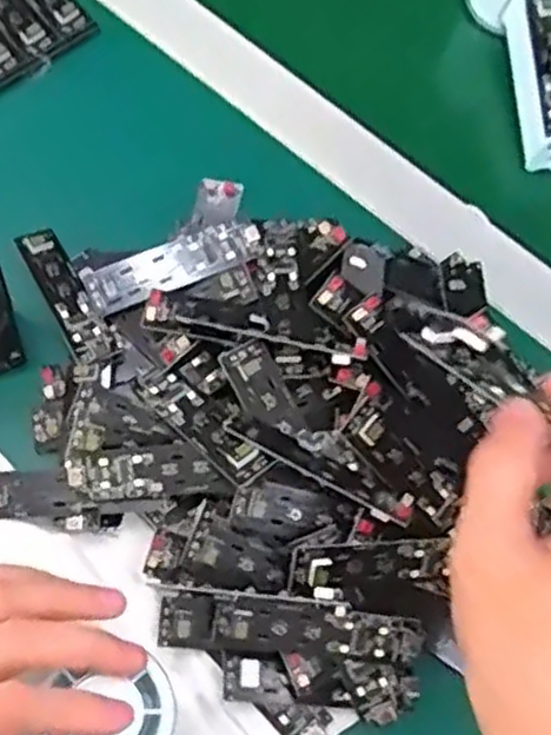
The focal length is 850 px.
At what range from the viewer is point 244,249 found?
0.452 metres

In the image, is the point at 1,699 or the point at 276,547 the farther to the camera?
the point at 276,547

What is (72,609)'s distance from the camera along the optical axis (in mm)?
323

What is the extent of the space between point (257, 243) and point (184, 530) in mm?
155

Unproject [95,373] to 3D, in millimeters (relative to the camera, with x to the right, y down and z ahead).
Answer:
(-90, 3, 423)

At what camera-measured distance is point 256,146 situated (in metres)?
0.518

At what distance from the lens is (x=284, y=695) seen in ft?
1.242

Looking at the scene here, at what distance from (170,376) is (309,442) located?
7.9cm

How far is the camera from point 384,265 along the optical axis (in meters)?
0.475

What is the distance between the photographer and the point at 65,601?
0.325 meters

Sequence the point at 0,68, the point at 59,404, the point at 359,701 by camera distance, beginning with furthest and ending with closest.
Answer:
the point at 0,68 > the point at 59,404 > the point at 359,701

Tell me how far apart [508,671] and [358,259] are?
0.806ft

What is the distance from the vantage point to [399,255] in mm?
483

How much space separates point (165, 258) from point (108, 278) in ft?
0.102

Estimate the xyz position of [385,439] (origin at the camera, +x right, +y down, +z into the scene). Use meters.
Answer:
(0.050, 0.034, 0.399)

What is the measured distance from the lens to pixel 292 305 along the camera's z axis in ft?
1.446

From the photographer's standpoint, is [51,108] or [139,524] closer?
[139,524]

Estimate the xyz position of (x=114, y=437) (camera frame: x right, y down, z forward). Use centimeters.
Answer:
(-7.8, 3.4, 40.6)

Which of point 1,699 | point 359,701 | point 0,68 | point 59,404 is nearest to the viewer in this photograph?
point 1,699

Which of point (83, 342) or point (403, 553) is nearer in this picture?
point (403, 553)

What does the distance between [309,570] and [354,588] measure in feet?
0.094

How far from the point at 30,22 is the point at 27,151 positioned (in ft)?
0.264

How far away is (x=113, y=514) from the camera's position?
0.399 m
